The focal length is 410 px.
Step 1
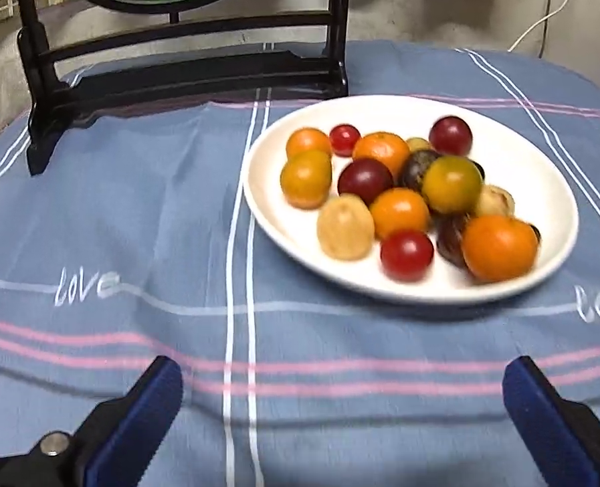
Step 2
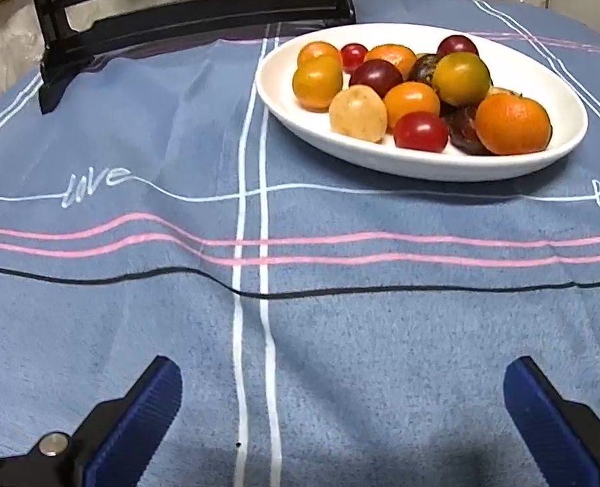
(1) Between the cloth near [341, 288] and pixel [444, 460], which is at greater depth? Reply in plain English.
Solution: My answer is the cloth near [341, 288].
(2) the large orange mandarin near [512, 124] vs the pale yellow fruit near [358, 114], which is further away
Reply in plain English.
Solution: That's the pale yellow fruit.
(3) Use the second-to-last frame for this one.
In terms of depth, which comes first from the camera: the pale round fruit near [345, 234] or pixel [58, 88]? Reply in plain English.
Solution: The nearer one is the pale round fruit near [345, 234].
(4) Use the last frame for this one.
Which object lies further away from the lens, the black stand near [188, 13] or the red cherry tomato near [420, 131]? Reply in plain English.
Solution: The black stand, it's more distant.
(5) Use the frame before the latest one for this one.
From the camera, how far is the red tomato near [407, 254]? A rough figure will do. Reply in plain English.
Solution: Close to 9 in.
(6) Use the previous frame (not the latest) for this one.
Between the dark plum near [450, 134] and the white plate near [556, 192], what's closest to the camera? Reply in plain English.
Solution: The white plate, by the look of it.
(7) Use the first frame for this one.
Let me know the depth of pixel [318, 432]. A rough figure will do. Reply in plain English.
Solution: It's roughly 7 in from the lens.
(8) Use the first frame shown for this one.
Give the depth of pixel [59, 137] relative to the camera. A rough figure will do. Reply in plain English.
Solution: Looks like 16 in.
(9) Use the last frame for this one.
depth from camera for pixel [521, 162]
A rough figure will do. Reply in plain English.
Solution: About 8 in.
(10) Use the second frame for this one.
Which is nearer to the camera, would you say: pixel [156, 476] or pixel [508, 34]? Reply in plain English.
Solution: Pretty sure it's pixel [156, 476].
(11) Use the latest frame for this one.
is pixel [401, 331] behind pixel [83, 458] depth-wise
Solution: yes
